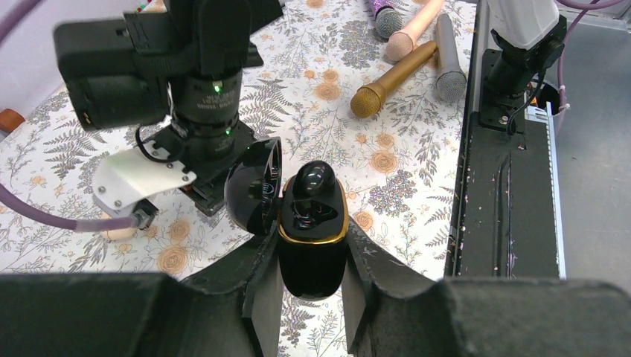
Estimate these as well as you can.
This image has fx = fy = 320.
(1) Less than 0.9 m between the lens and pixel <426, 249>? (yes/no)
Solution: Yes
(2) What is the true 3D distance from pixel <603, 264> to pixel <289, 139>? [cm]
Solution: 45.8 cm
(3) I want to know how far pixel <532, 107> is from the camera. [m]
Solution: 0.545 m
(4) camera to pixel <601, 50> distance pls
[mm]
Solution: 624 mm
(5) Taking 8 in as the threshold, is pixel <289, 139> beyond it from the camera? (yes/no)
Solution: Yes
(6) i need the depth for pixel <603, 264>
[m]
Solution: 0.404 m
